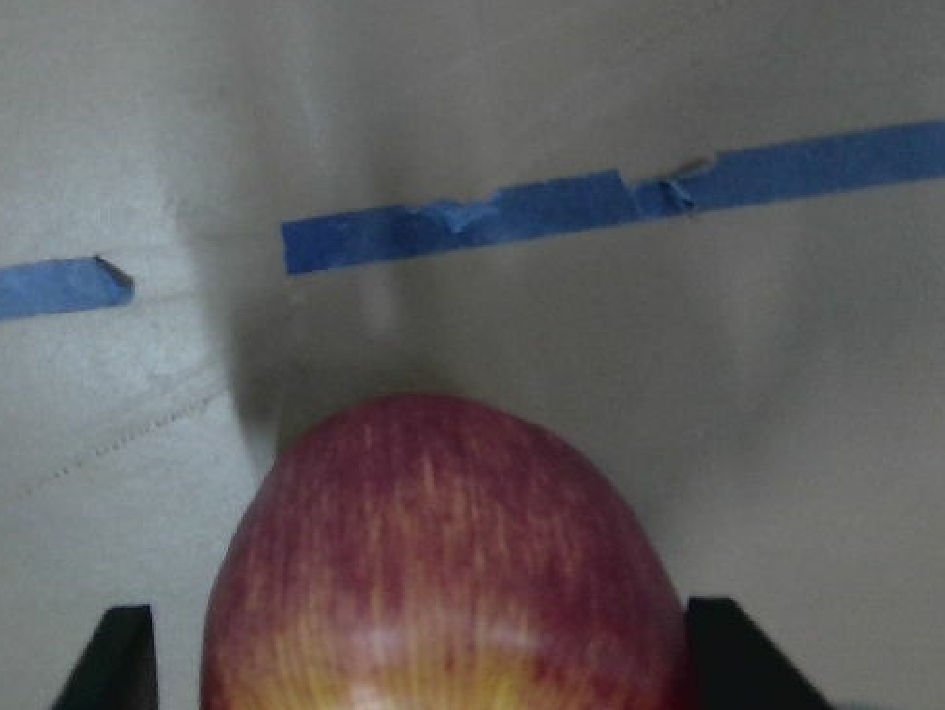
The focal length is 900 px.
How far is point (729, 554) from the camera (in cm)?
17.7
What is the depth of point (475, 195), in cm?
15.4
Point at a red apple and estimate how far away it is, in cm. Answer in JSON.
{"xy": [440, 595], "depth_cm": 12.4}
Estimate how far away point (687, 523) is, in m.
0.175
